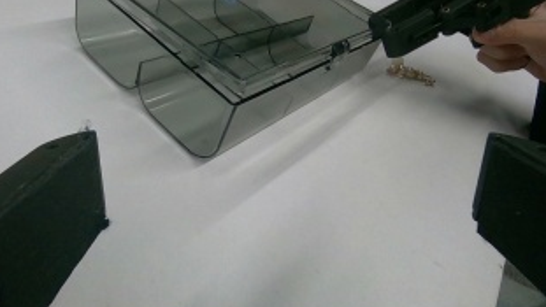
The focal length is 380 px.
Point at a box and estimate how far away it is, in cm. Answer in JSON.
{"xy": [248, 57], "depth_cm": 27.6}
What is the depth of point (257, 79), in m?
0.176
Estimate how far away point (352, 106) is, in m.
0.288
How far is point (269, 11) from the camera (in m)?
0.346
